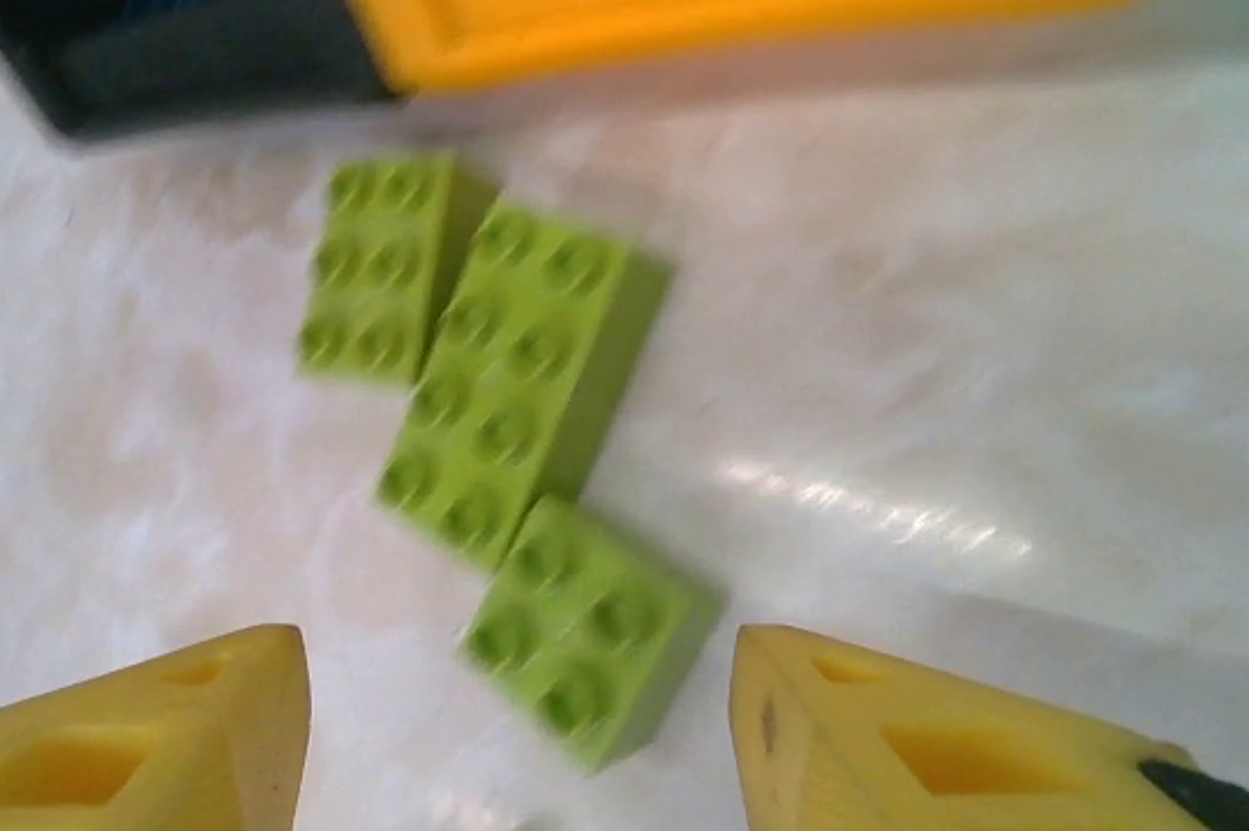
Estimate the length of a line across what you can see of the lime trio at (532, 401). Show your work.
Physical size ≈ 10.9 cm
Opposite edges: (397, 160), (683, 669)
Size in pixels = sqrt((683 - 397)^2 + (669 - 160)^2) = 584 px
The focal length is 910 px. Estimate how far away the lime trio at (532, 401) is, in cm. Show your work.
Distance from the camera = focal length * physical size / size in pixels = 910 * 10.9 / 584 = 17.0 cm
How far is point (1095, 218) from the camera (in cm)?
13.5
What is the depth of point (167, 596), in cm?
22.9
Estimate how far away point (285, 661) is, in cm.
8.4
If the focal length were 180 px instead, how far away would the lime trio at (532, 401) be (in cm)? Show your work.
Distance from the camera = focal length * physical size / size in pixels = 180 * 10.9 / 584 = 3.4 cm
